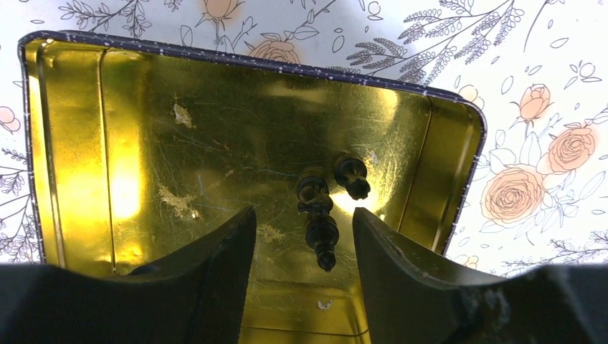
Query: Quick one: lateral offset from the jaws to the gold tin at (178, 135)?
Result: Left by 0.067 m.
Query: How far forward until the jaws are level with the gold tin?
Result: 0.039 m.
